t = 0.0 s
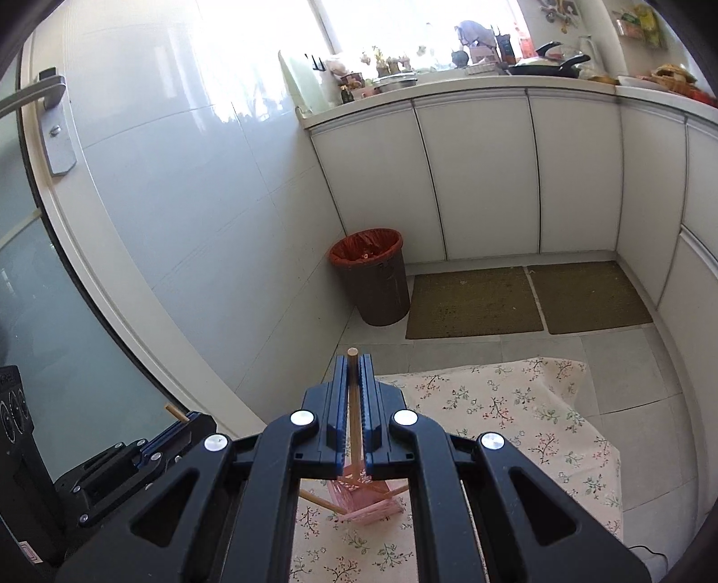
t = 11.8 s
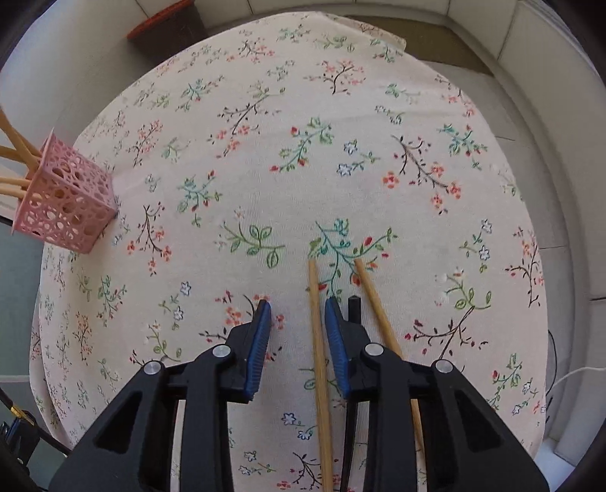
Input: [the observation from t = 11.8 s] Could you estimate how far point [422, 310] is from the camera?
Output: 11.4 cm
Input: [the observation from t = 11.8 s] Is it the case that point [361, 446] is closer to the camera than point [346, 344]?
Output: no
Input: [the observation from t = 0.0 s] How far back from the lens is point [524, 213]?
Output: 87.9 cm
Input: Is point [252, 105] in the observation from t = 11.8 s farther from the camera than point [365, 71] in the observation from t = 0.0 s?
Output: no
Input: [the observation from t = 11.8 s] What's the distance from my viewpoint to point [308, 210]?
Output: 13.7 cm
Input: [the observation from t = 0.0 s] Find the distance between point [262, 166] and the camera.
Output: 69.3 cm
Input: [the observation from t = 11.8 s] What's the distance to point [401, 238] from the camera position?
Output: 12.4 cm
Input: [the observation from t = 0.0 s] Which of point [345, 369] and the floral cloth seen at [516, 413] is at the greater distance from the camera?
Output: the floral cloth seen at [516, 413]
